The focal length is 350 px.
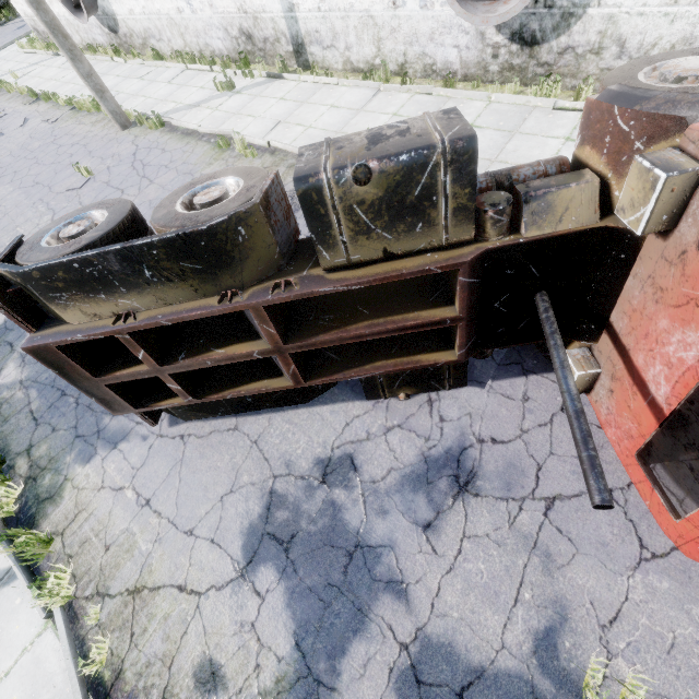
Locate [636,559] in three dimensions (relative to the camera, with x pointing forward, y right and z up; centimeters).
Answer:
(347, 285, -209)

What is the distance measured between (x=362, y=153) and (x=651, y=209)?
206cm

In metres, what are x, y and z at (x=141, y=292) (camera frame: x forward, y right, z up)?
(3.42, -2.03, 0.56)

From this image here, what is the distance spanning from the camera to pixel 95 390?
167 inches

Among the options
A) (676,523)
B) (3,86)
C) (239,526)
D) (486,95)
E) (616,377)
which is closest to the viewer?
(676,523)

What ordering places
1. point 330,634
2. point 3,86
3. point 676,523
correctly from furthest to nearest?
1. point 3,86
2. point 330,634
3. point 676,523

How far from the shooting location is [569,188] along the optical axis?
2854 mm

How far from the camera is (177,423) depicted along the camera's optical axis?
5422 millimetres

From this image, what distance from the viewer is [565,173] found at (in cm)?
303

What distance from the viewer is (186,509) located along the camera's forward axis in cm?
470

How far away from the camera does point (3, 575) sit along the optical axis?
470cm

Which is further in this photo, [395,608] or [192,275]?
[395,608]

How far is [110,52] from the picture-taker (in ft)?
53.4

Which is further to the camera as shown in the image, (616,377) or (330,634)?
(330,634)

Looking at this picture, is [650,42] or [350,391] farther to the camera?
[650,42]

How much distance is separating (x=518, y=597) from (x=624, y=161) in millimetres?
4055

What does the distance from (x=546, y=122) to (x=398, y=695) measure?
9.57 metres

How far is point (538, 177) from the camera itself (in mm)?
3062

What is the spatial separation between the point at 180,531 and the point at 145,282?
129 inches

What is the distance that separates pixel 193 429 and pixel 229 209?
3.52m

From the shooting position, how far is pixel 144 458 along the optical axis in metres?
5.23

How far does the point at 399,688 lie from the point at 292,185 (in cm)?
863

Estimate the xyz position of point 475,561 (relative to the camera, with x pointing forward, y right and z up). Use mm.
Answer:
(3738, 1349, -2272)
